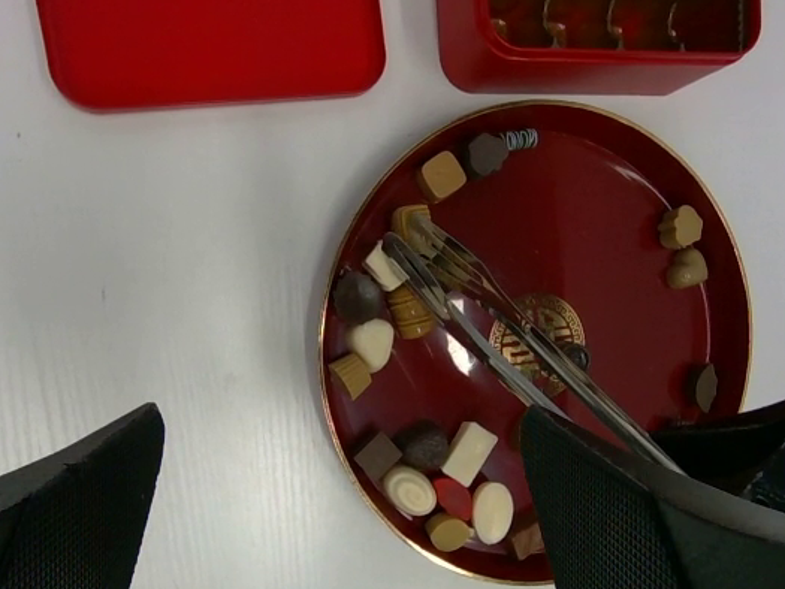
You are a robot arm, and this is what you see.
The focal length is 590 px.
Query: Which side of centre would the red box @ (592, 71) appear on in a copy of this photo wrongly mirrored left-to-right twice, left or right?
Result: Right.
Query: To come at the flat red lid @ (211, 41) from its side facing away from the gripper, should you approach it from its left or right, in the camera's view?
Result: Left.
